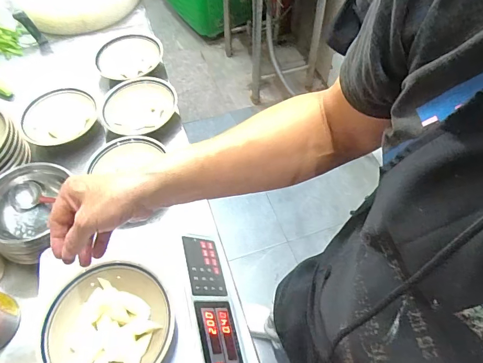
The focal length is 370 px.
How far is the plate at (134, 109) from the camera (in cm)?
95.1
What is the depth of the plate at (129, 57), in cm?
104.8
